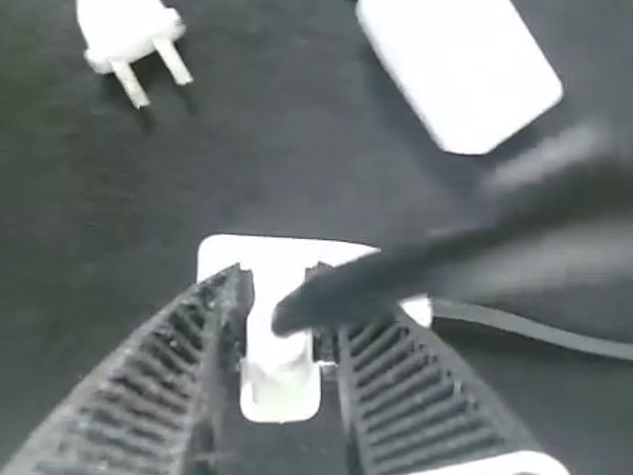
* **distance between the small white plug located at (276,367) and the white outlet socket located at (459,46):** 9 centimetres
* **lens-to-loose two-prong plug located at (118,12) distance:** 17 centimetres
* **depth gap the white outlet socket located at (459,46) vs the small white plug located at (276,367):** 4 centimetres
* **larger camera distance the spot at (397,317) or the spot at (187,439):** The spot at (397,317)
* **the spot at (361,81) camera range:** 18 centimetres
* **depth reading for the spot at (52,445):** 9 centimetres
